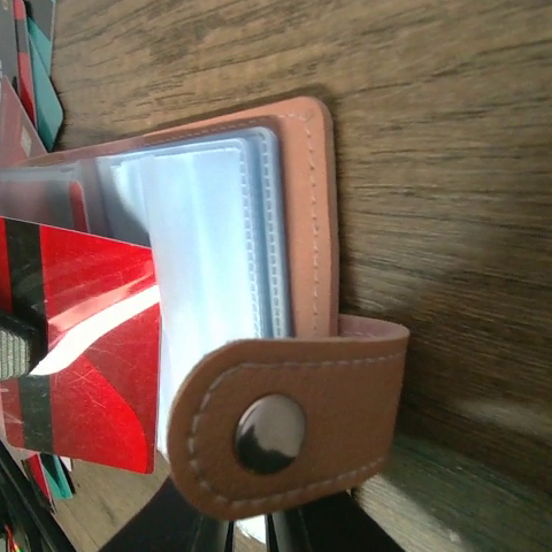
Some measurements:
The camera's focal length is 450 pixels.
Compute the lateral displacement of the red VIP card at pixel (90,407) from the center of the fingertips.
Left by 5.2 cm.
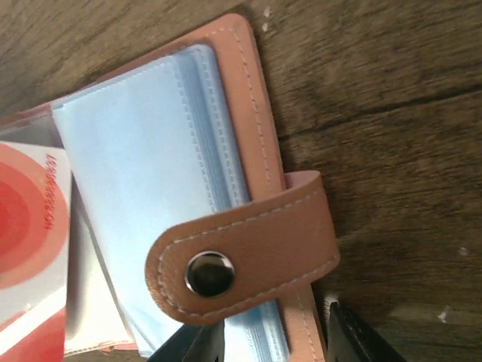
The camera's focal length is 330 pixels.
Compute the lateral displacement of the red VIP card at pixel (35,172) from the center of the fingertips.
Left by 8.4 cm.
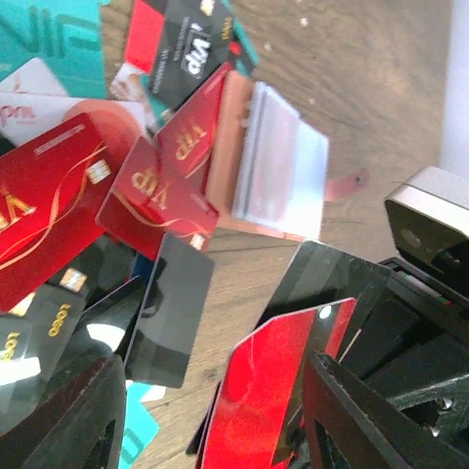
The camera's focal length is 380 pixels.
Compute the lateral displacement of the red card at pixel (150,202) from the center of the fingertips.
Left by 3.5 cm.
